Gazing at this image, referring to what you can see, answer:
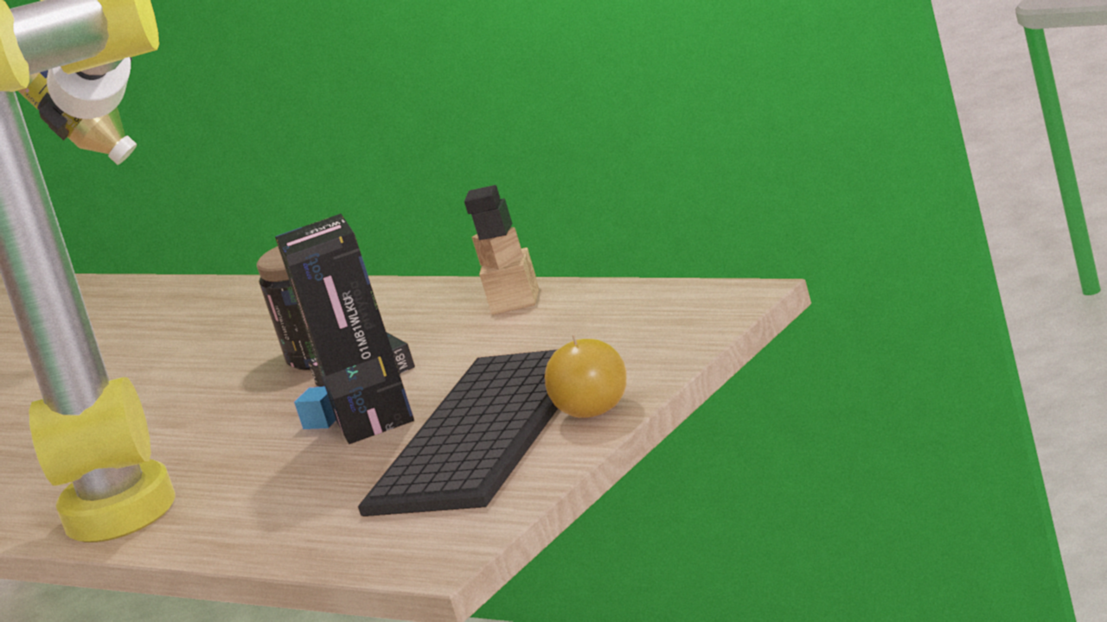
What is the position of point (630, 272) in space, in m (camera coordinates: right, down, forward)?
(0.093, -0.046, 3.450)

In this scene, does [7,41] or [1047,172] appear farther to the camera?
[1047,172]

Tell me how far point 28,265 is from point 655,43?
873 millimetres

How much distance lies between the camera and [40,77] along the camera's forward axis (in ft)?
10.12

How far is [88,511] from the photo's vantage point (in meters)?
2.75

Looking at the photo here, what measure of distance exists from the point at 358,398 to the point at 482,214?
0.29m

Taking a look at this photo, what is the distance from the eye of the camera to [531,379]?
279.4 centimetres

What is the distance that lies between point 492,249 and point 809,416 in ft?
1.88

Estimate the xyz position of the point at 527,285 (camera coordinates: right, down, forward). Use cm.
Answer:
(-2.8, -2.7, 300.9)

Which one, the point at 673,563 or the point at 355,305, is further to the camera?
the point at 673,563

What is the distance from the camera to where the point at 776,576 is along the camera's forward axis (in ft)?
11.64

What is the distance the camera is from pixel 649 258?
3.42 m

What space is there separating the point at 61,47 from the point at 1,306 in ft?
2.64

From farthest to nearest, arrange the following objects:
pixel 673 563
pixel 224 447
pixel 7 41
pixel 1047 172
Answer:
1. pixel 1047 172
2. pixel 673 563
3. pixel 224 447
4. pixel 7 41

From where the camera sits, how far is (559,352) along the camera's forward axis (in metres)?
2.70

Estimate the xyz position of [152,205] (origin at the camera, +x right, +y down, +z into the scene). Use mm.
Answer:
(-540, -143, 3884)

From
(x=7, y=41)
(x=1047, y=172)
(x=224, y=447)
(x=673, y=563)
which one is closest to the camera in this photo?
(x=7, y=41)

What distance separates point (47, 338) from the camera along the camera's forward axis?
2716 millimetres

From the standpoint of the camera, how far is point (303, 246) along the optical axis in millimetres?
2749

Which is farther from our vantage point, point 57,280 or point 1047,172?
point 1047,172

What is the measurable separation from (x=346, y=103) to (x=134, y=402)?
35.08 inches

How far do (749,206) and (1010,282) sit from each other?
4.072 ft

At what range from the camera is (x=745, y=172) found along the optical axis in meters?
3.28
